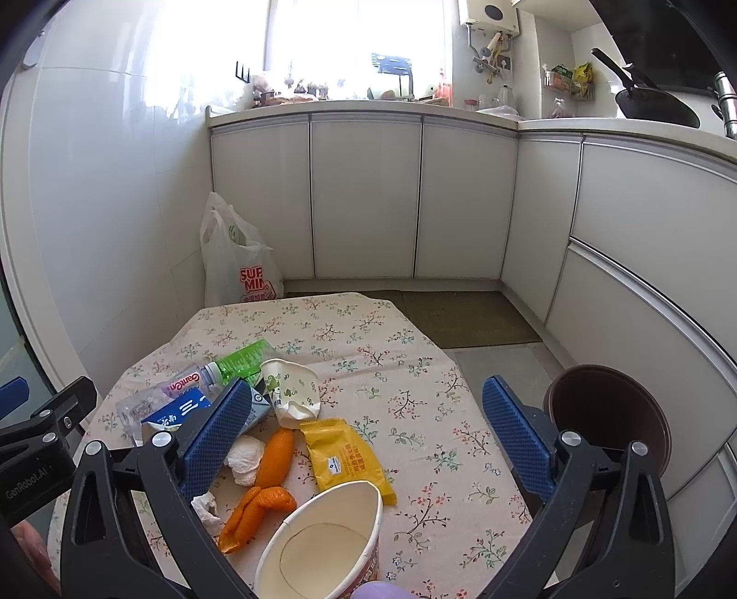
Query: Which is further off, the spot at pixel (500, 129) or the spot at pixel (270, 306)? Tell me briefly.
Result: That would be the spot at pixel (500, 129).
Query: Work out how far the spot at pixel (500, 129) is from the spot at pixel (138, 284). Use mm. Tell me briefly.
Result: ~1315 millimeters
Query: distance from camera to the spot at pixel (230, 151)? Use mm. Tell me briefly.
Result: About 870 millimeters.
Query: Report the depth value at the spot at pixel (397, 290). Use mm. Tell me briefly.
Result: Roughly 1214 millimeters from the viewpoint.
